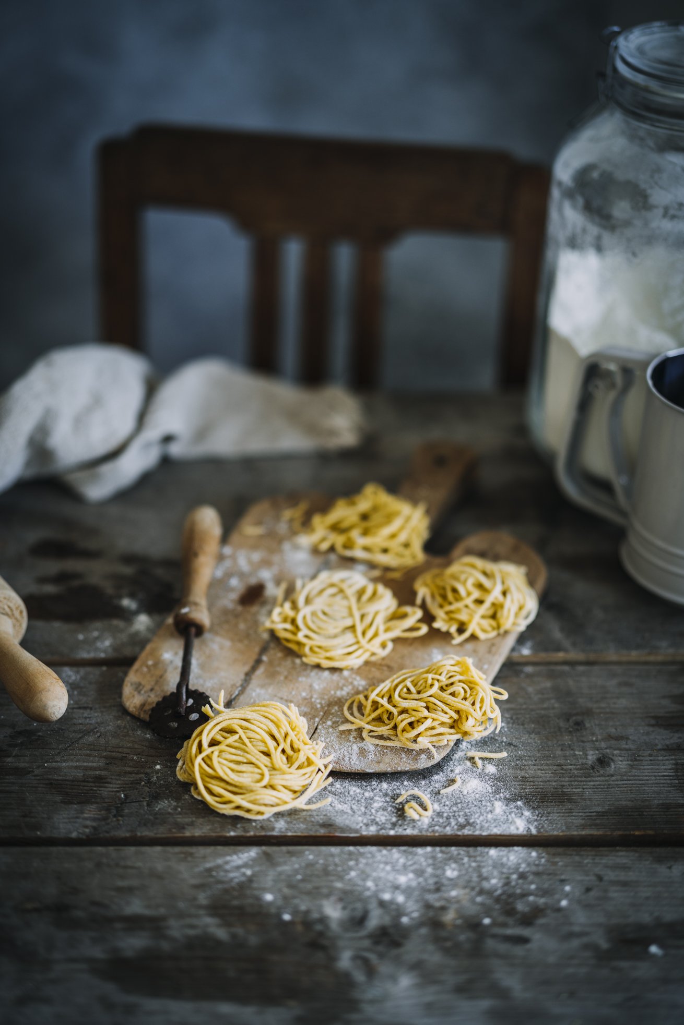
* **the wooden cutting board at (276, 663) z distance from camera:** 0.812 m
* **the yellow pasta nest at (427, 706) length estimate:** 0.093 m
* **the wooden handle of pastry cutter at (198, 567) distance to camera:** 0.859 m
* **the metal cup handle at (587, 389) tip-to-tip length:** 0.105 m
